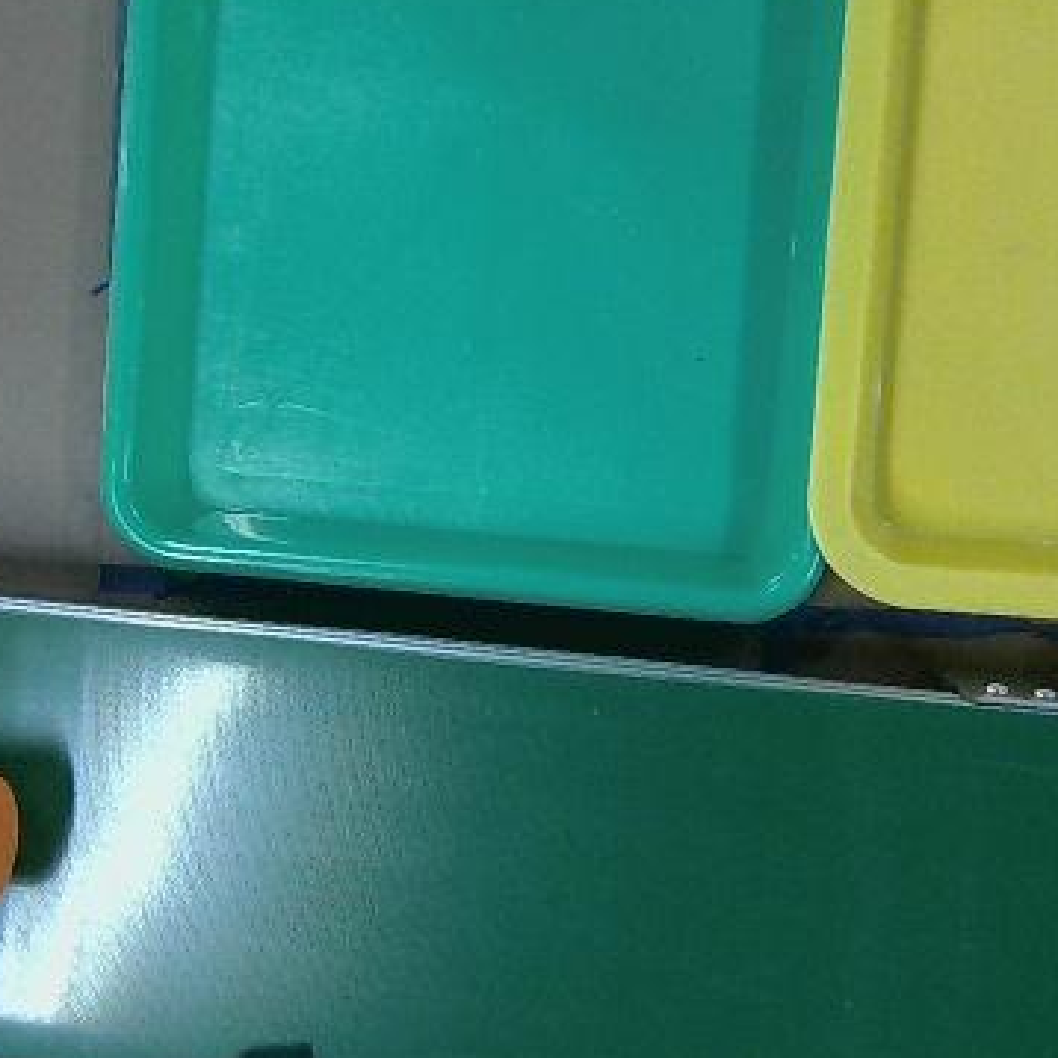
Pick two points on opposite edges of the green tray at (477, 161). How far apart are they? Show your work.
Physical size ≈ 24.1 cm
Edge pixels: (121, 207), (823, 243)
Size in pixels = √((823 - 121)² + (243 - 207)²) = 703 px
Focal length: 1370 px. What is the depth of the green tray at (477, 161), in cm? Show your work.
Depth = focal length · physical size / size in pixels = 1370 · 24.1 / 703 = 47.0 cm
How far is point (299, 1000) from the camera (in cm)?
43.9
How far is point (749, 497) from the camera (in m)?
0.49
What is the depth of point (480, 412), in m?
0.49
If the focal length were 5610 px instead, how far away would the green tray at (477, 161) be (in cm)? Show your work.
Depth = focal length · physical size / size in pixels = 5610 · 24.1 / 703 = 192.3 cm
